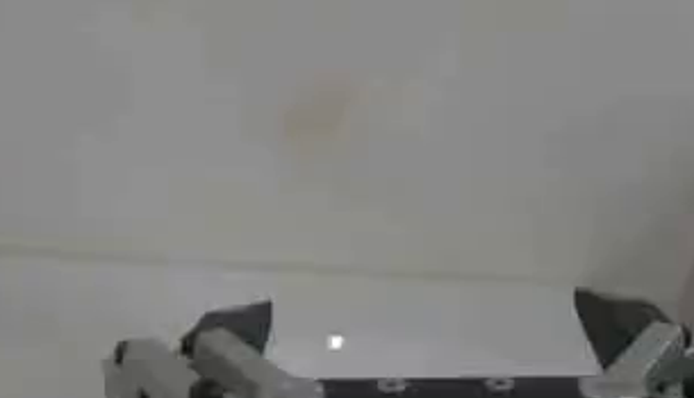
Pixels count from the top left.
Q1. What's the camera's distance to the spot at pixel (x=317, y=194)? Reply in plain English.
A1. Close to 64.6 centimeters.

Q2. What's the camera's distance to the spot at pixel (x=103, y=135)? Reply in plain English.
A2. Close to 62.3 centimeters.

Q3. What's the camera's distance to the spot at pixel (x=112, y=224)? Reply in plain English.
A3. Close to 64.9 centimeters.

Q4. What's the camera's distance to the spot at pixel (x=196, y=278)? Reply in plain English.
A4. Close to 63.1 centimeters.

